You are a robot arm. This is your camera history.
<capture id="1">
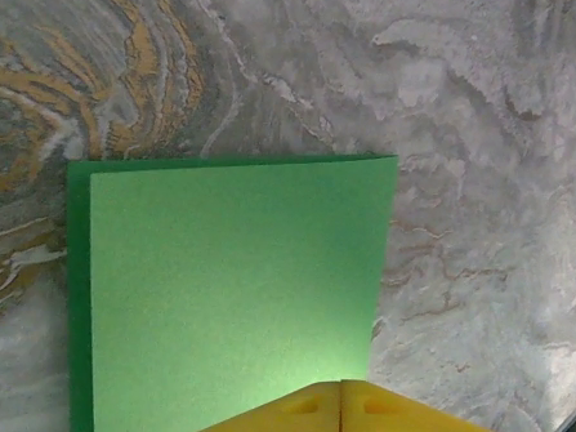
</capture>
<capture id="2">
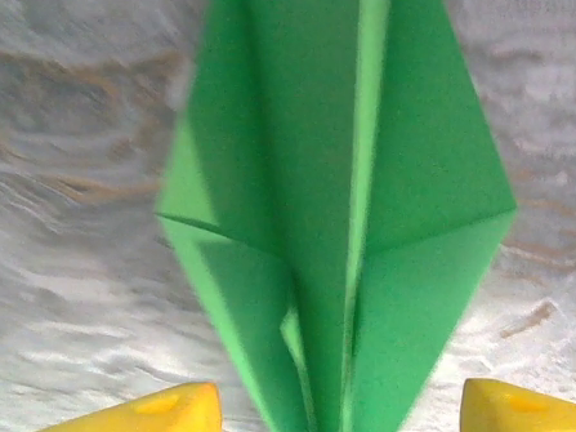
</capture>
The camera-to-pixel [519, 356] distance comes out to 18.4cm.
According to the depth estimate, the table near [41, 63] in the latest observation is 17.5cm from the camera.
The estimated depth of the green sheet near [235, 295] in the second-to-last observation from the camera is 12.6cm.
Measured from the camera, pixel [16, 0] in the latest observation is 17.5cm away.
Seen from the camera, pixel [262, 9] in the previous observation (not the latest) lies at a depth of 11.7cm.
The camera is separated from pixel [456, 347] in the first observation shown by 23.2cm.
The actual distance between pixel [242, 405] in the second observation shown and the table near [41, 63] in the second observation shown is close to 13.4cm.
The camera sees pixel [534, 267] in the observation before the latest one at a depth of 26.6cm.
